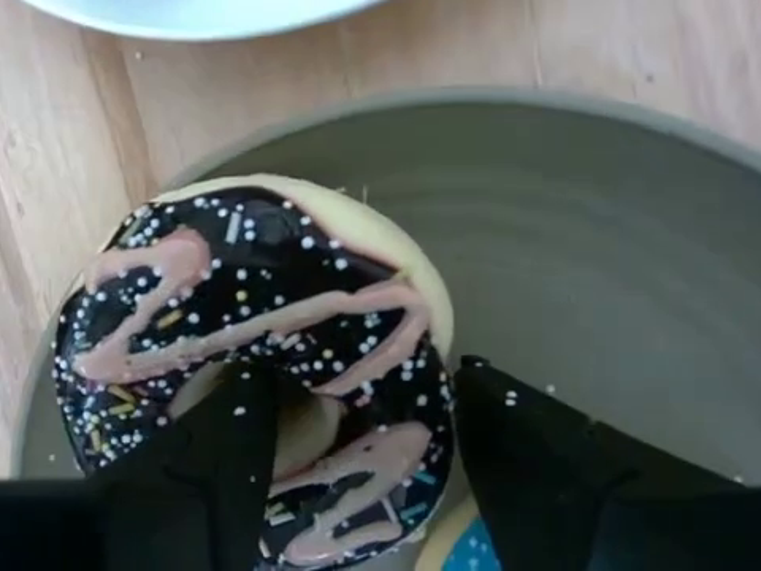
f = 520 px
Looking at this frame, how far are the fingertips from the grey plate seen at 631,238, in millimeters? roughly 59 millimeters
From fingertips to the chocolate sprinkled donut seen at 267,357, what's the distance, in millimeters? roughly 29 millimeters
